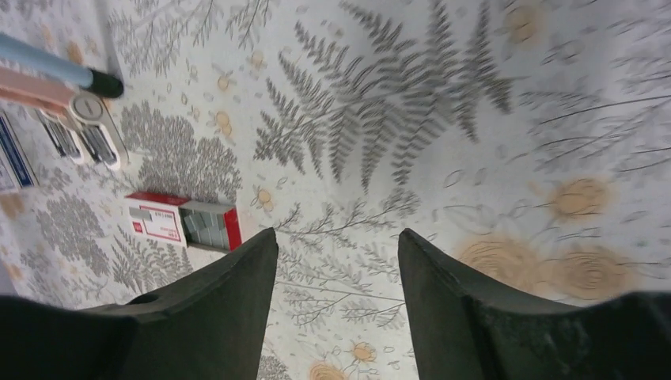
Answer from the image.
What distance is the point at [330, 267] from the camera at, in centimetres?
24
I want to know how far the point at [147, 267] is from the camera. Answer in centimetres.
35
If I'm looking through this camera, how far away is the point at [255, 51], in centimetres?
21
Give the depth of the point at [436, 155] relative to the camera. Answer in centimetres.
18
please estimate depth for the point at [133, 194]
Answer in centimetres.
30
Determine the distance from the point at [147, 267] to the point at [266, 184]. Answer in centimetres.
20
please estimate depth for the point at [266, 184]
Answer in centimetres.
24
